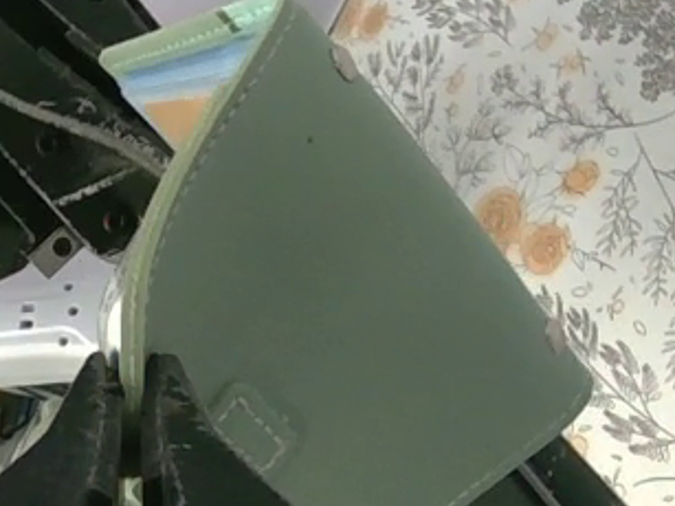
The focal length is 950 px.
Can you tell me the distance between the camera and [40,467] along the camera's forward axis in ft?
0.30

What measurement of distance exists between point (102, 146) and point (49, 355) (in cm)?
30.7

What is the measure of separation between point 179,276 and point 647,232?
1.163ft

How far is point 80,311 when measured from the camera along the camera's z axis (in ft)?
1.73

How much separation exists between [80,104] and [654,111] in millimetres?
331

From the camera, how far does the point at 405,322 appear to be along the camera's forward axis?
187 millimetres

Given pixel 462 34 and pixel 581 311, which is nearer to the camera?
pixel 581 311

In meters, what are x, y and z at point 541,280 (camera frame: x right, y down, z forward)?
(0.099, 0.014, 0.511)

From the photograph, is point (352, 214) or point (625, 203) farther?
point (625, 203)

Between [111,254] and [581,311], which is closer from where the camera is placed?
[111,254]

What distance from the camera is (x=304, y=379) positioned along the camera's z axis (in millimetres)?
173

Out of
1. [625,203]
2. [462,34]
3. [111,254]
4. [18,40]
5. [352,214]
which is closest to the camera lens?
[352,214]

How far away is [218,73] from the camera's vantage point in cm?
18.2

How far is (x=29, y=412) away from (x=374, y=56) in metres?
0.62

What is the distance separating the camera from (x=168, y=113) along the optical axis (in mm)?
198

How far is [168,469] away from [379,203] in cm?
9.5

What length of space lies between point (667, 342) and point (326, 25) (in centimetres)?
44.5

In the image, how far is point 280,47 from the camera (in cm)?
16.5

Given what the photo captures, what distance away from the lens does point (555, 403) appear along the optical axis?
0.698ft

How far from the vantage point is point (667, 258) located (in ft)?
1.50

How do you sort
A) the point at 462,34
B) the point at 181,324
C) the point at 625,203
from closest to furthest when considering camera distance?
the point at 181,324
the point at 625,203
the point at 462,34

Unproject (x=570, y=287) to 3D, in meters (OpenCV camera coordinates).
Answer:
(0.109, 0.017, 0.495)

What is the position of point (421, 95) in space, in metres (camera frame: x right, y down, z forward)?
(0.050, -0.101, 0.633)
